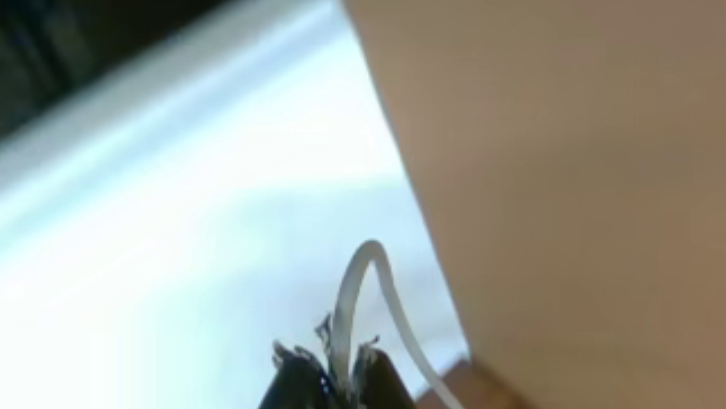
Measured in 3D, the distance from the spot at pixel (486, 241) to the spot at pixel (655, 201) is 17.3 centimetres.
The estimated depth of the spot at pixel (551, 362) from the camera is 54.3 centimetres.
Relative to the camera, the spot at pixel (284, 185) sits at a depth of 48.0 centimetres.
